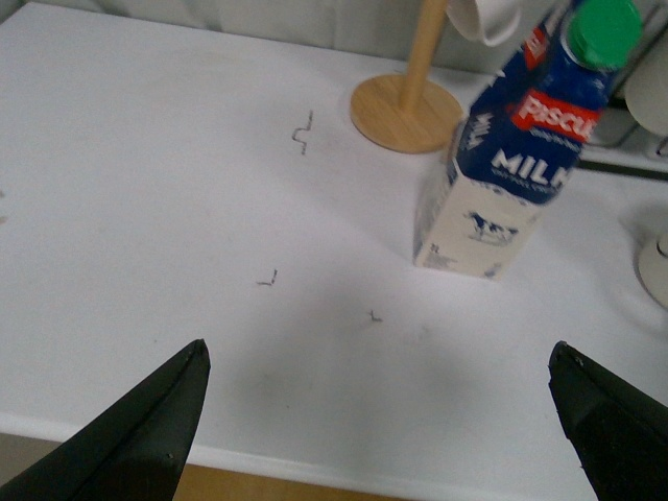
After a 70 centimetres push forward along its pointing axis, is the end effector still shy of the cup at pixel (487, 21)?
=> no
which way to nudge the arm for the cup at pixel (487, 21), left or right
=> right
